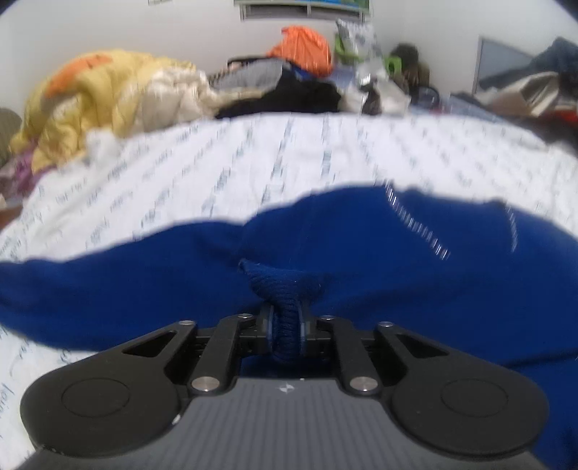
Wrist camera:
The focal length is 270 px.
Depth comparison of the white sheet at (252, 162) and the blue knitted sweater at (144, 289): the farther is the white sheet.
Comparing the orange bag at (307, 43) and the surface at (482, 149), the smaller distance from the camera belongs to the surface at (482, 149).
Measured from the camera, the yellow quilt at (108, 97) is 51.6 centimeters away.
